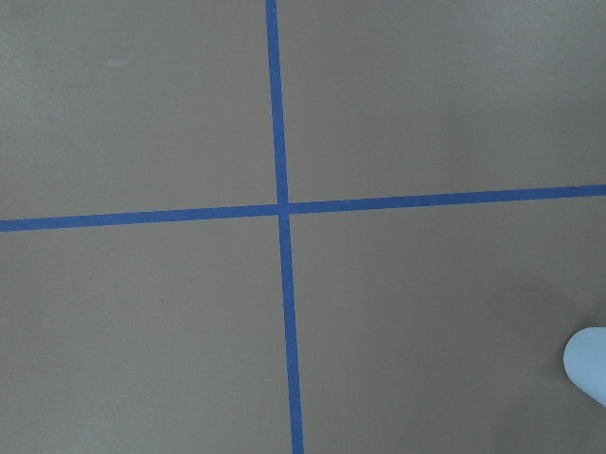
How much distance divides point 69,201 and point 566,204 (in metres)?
0.448

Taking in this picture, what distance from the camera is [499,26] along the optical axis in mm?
405

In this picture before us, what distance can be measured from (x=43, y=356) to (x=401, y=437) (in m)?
0.324

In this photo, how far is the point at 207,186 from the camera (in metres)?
0.394

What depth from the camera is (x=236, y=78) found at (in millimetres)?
398

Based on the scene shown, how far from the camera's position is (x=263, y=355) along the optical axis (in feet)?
1.276

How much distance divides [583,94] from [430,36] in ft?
0.497

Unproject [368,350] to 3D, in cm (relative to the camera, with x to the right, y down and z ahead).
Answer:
(5.8, 10.8, 39.1)

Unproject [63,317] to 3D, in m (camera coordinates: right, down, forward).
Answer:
(-0.211, 0.078, 0.387)

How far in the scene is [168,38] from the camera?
1.309 ft

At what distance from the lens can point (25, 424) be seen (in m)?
0.383

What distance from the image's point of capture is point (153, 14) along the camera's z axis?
0.400 meters

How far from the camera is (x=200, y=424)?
0.386 m

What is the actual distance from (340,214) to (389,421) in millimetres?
189

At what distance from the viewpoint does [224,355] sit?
0.388 metres

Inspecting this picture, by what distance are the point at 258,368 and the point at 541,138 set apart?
12.97 inches

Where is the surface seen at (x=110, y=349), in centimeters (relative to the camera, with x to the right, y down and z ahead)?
(-17.0, 10.6, 38.7)

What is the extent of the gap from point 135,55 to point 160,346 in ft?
0.863
